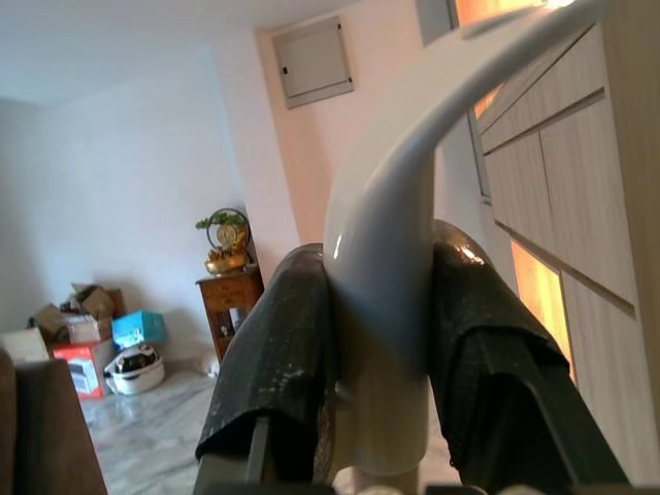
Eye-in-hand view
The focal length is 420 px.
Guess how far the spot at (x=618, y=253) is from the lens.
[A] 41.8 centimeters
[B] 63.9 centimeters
B
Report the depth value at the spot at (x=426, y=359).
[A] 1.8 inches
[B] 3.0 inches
B
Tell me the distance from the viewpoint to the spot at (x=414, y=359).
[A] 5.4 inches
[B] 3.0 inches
B
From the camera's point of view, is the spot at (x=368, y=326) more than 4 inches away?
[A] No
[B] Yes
A
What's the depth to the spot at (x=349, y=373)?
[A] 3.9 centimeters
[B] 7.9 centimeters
B
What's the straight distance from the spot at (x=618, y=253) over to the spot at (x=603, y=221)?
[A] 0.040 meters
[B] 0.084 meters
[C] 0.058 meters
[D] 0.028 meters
C
